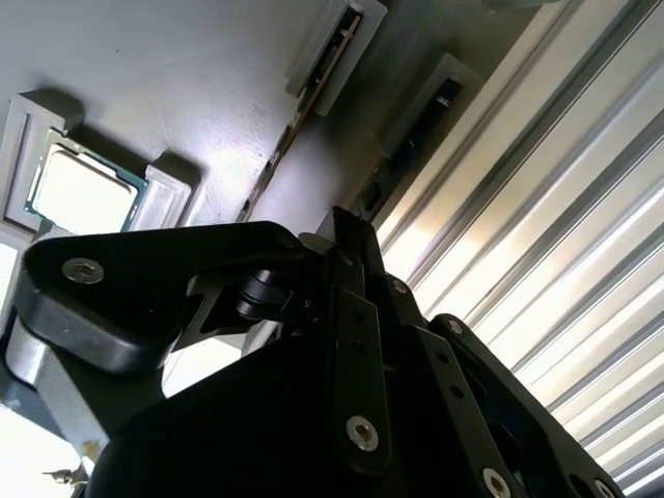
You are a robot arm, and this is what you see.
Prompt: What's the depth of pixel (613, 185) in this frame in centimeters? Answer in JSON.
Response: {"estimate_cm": 16.8}

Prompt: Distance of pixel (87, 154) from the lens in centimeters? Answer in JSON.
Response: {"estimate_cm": 14.5}

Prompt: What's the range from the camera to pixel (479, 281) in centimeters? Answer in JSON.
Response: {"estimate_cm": 19.1}

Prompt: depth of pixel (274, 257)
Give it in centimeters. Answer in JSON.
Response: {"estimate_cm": 10.3}

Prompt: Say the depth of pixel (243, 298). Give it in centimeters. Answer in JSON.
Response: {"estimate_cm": 10.5}

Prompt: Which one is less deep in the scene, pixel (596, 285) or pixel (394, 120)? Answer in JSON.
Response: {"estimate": "pixel (394, 120)"}

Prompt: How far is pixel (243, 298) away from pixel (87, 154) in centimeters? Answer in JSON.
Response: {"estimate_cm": 8.9}

